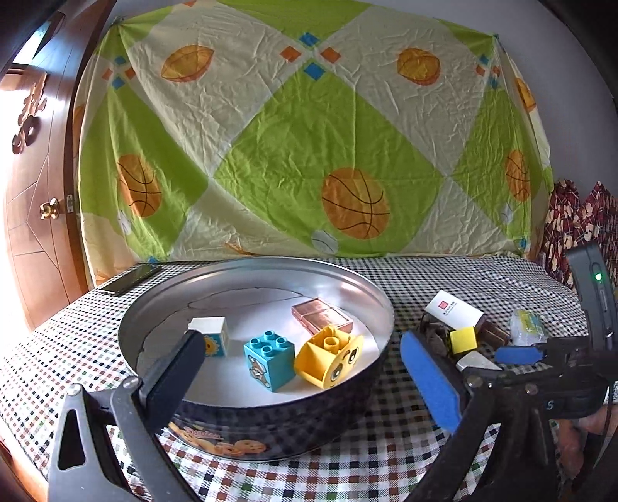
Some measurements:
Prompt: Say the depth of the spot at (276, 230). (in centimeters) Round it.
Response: 52

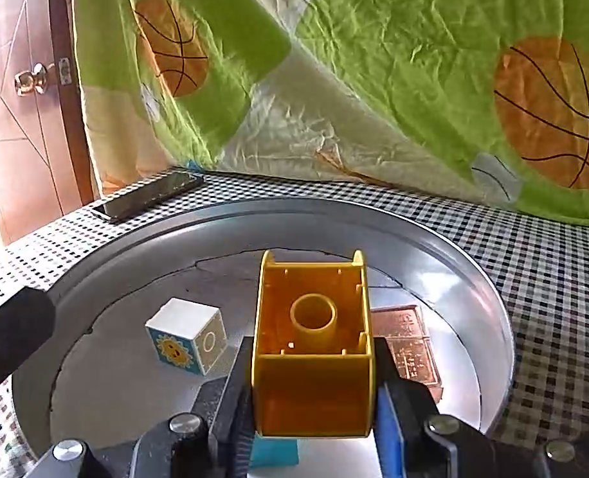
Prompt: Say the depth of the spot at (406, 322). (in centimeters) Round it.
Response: 23

